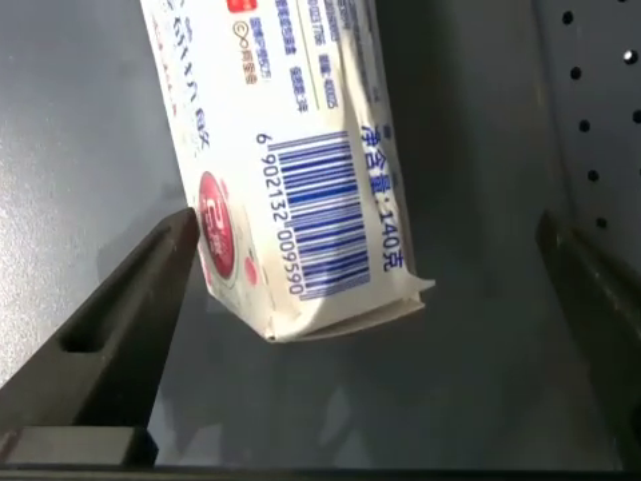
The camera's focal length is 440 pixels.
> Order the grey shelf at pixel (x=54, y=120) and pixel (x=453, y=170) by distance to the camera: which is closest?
The grey shelf at pixel (x=54, y=120).
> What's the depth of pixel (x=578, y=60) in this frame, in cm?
Roughly 19.2 cm.
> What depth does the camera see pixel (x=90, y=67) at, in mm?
Roughly 135 mm.
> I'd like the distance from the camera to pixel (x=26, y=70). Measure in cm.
Roughly 12.8 cm.
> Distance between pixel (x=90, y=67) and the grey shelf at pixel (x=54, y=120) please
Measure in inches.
Roughly 0.8 in.
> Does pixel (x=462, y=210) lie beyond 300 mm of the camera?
No.
